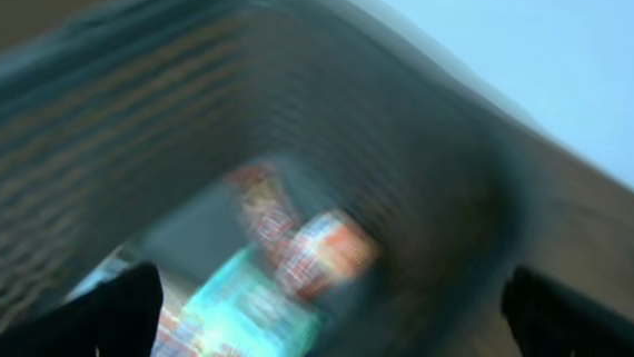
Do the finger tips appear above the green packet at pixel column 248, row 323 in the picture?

Yes.

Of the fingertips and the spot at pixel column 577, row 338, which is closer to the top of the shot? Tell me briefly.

The fingertips are nearer the top of the shot than the spot at pixel column 577, row 338.

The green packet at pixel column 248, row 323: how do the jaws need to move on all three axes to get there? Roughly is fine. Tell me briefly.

Looks like 81 mm to the left, 229 mm down and 174 mm forward.

